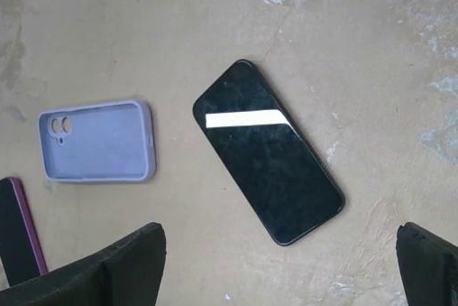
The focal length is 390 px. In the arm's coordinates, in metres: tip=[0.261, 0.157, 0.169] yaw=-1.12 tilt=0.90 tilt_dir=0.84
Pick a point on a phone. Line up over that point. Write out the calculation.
Phone: pixel (270, 161)
Going straight down, the gripper lands at: (374, 193)
Gap right in the picture ~ -0.082 m
Gap up in the picture ~ 0.024 m
Picture right, in the arm's axes = (cos(yaw), sin(yaw)) = (cos(-1.12), sin(-1.12)) = (0.436, -0.900)
Picture up, in the arm's axes = (-sin(yaw), cos(yaw)) = (0.900, 0.436)
Move = gap right * picture right + gap up * picture up = -0.082 * (0.436, -0.900) + 0.024 * (0.900, 0.436) = (-0.014, 0.084) m
Goal = tip + move = (0.261, 0.157) + (-0.014, 0.084) = (0.247, 0.241) m
Length of the move = sqrt((-0.014)**2 + 0.084**2) = 0.085 m
Lined up to begin with (within 0.02 m)? 0.085 >= 0.02, so no
